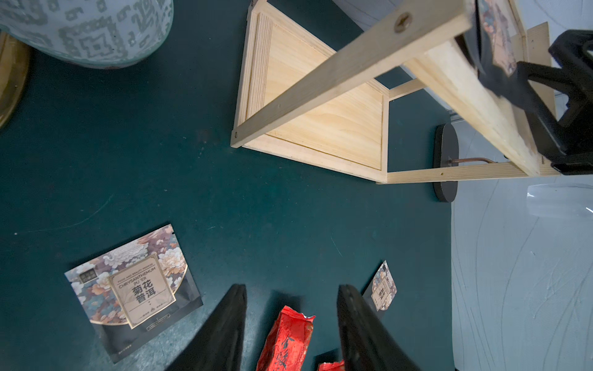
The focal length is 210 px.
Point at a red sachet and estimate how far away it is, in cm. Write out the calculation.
Location: (289, 338)
Edge pixels: (267, 336), (306, 351)
Span in pixels = √((306 - 267)² + (351 - 336)²) = 42 px
Real span ≈ 5.2 cm
Depth = focal length · real span / span in pixels = 210 · 5.2 / 42 = 26.0 cm
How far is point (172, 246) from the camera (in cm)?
20.9
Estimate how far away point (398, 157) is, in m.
0.464
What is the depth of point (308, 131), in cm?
29.5
